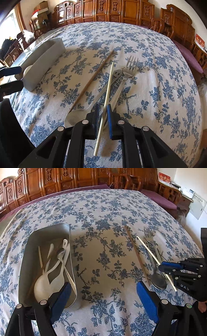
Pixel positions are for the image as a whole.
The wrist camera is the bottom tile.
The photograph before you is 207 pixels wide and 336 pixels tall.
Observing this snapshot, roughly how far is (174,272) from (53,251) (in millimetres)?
300

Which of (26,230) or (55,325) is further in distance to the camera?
(26,230)

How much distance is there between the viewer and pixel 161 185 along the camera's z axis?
1028 mm

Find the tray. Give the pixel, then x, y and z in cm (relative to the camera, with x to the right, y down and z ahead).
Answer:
[31,245], at (-19.7, -2.2, 20.8)

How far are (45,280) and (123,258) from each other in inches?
7.30

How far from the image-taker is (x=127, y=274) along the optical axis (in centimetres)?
20.9

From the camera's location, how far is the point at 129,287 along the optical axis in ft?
0.623

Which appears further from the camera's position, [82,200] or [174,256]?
[82,200]

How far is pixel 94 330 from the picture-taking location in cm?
13.3

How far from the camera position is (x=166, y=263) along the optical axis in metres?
0.198

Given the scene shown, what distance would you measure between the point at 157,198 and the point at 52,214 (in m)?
1.096

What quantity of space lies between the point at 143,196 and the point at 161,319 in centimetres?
75.8

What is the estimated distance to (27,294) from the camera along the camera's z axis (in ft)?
0.440

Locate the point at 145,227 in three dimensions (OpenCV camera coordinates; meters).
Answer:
(0.157, -0.093, 0.323)

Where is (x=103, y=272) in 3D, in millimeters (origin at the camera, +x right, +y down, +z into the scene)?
(1, 45, 211)

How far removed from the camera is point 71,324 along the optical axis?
137 mm

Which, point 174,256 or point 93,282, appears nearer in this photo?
point 93,282

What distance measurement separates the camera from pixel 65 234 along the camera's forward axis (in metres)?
0.258
